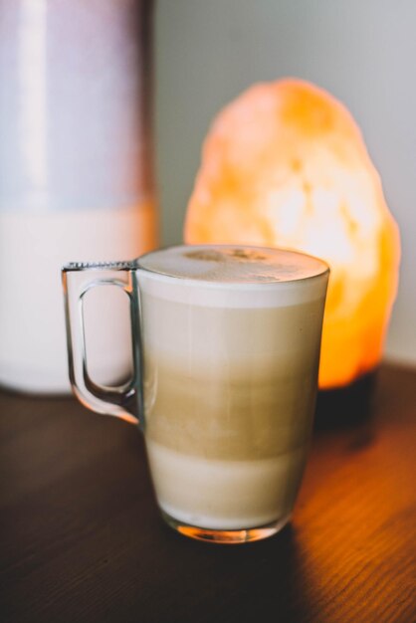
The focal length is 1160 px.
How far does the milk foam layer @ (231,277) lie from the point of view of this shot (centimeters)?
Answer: 47.2 centimeters.
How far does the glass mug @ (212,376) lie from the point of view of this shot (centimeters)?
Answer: 47.0 centimeters.
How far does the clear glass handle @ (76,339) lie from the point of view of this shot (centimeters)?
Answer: 51.4 centimeters.
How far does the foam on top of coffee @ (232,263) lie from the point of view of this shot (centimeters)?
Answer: 49.8 centimeters.
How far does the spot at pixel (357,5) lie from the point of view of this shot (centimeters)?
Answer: 72.6 centimeters.
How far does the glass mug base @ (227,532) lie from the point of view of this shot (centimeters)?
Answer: 49.8 centimeters.
